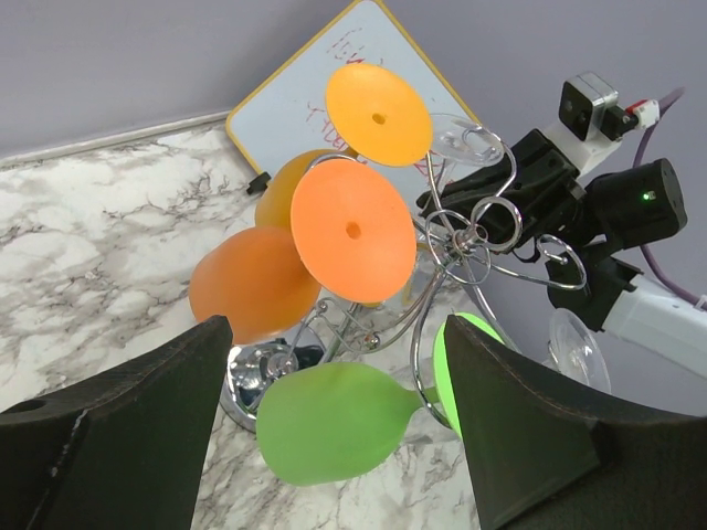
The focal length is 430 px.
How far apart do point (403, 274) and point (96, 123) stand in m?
0.49

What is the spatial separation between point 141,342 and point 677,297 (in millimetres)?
541

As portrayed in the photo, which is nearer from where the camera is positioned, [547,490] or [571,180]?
[547,490]

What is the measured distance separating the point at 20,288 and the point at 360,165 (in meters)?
0.39

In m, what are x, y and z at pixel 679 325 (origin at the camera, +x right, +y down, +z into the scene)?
(0.294, 0.050, 0.390)

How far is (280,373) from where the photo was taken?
0.51 m

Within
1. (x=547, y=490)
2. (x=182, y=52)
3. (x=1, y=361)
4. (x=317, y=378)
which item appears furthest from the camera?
(x=182, y=52)

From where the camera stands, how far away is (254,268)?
0.27m

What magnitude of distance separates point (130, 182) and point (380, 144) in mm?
402

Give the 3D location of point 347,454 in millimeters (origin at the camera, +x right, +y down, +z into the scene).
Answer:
(-6, 112, 263)

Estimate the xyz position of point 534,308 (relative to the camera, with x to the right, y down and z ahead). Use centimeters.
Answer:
(31.9, 6.9, 77.9)

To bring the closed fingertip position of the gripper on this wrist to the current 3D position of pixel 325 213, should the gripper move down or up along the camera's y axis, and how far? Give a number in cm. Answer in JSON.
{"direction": "up", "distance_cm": 4.7}

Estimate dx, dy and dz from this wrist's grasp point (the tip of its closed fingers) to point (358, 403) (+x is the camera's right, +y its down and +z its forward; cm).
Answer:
(0.8, 6.3, 11.8)

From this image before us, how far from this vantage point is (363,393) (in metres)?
0.27

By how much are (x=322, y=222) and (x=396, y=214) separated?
0.159 feet

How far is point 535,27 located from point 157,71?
501mm

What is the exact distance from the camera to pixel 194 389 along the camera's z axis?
0.378 feet

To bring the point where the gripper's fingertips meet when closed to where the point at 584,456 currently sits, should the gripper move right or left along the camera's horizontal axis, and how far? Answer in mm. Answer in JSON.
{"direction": "right", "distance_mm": 38}

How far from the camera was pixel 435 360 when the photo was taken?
207 millimetres

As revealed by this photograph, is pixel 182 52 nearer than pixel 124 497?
No

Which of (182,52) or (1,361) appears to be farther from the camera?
(182,52)

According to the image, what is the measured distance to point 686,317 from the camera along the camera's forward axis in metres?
0.39

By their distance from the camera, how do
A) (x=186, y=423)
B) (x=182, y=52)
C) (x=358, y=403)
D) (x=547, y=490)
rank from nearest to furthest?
(x=547, y=490) < (x=186, y=423) < (x=358, y=403) < (x=182, y=52)

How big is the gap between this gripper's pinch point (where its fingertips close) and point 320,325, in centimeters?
45.1

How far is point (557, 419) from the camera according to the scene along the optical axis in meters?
0.07

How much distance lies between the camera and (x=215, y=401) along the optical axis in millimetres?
135

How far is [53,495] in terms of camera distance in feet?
0.21
